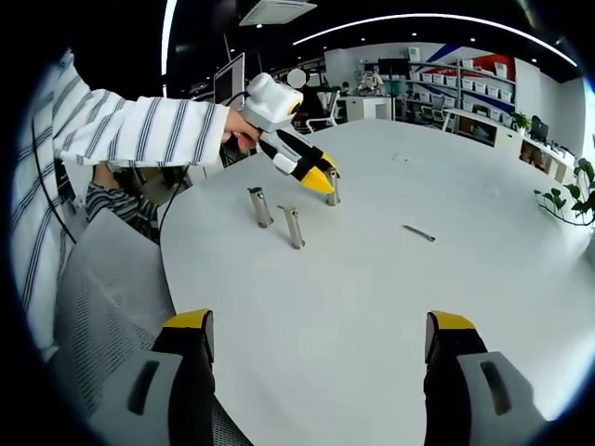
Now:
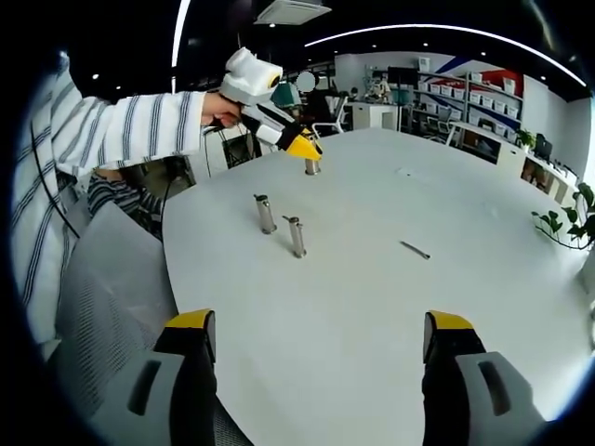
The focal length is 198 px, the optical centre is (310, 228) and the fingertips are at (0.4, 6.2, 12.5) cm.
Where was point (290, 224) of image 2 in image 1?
[286, 214]
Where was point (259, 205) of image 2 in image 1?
[254, 198]
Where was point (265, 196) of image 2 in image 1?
[259, 188]
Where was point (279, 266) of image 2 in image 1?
[277, 259]
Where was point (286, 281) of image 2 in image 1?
[285, 274]
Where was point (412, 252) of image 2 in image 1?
[415, 235]
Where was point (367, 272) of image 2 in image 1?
[370, 260]
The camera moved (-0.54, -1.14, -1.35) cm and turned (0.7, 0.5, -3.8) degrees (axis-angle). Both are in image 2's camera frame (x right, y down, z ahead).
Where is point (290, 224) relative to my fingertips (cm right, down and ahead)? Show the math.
Same point in image 1: (286, 214)
Lens distortion: small
Corrected for the turn = (286, 214) rotated by (-0.7, -0.5, 3.8) degrees = (285, 215)
Shift in y = 215 - 224 = -9 px, too small to triangulate
Estimated depth ~ 25.0 cm
Right of the camera = (x - centre x) * depth / focal length = (290 - 310) * 25.0 / 198 = -2.5 cm
Down from the camera = (y - centre y) * depth / focal length = (224 - 228) * 25.0 / 198 = -0.5 cm
From the fingertips = (right, down, depth) - fingertips = (-2.5, -0.5, 25.0) - (0.4, 6.2, 12.5) = (-2.9, -6.7, 12.5) cm
Between the fingers? no
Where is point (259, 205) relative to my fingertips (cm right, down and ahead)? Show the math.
Same point in image 1: (254, 198)
Lens distortion: small
Corrected for the turn = (254, 198) rotated by (-0.7, -0.5, 3.8) degrees = (254, 197)
Shift in y = 197 - 205 = -8 px, too small to triangulate
Estimated depth ~ 30.2 cm
Right of the camera = (x - centre x) * depth / focal length = (259 - 310) * 30.2 / 198 = -7.8 cm
Down from the camera = (y - centre y) * depth / focal length = (205 - 228) * 30.2 / 198 = -3.5 cm
From the fingertips = (right, down, depth) - fingertips = (-7.8, -3.5, 30.2) - (0.4, 6.2, 12.5) = (-8.2, -9.7, 17.7) cm
Between the fingers? no
